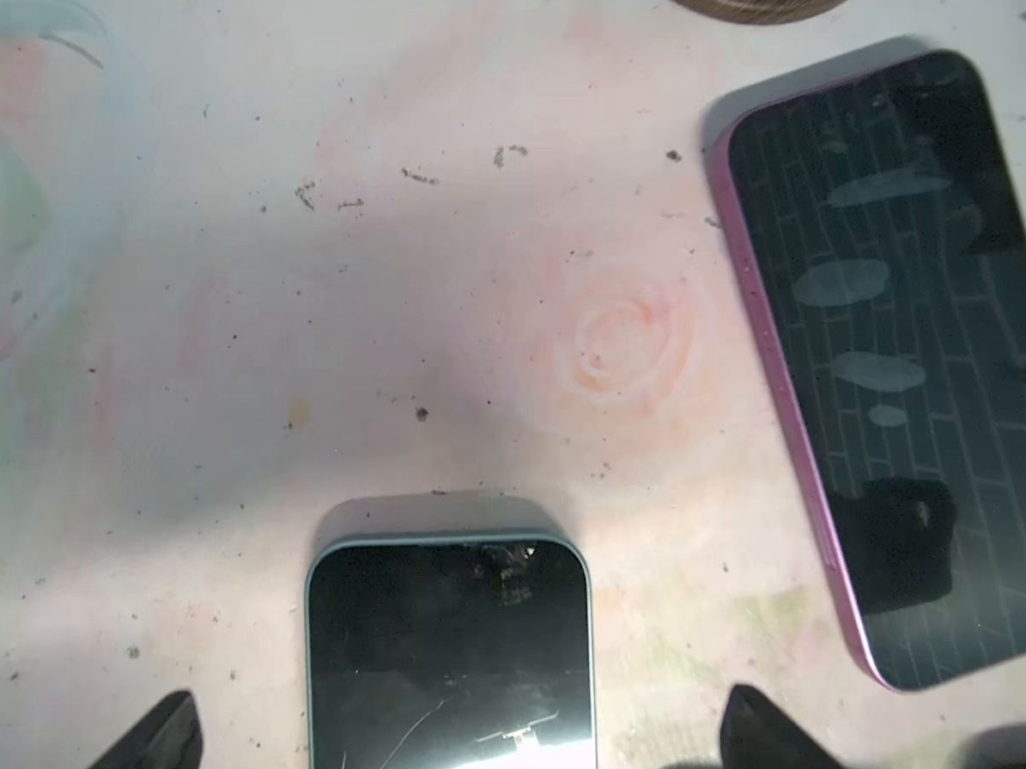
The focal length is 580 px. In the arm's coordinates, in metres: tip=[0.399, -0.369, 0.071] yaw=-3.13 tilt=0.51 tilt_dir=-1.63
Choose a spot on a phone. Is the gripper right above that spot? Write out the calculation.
Phone: at (446, 623)
Spot straight below the gripper: (441, 607)
Gap right in the picture ≈ 0.002 m
Gap up in the picture ≈ -0.004 m
Picture right, in the arm's axes = (cos(yaw), sin(yaw)) = (cos(-3.13), sin(-3.13)) = (-1.000, -0.012)
Picture up, in the arm's axes = (-sin(yaw), cos(yaw)) = (0.012, -1.000)
Move = gap right · picture right + gap up · picture up = 0.002 · (-1.000, -0.012) + (-0.004) · (0.012, -1.000) = (-0.002, 0.004) m
New position = tip + move = (0.399, -0.369) + (-0.002, 0.004) = (0.397, -0.365) m
Length of the move = √((-0.002)² + 0.004²) = 0.004 m
Lined up (within 0.02 m)? 0.004 < 0.02, so yes
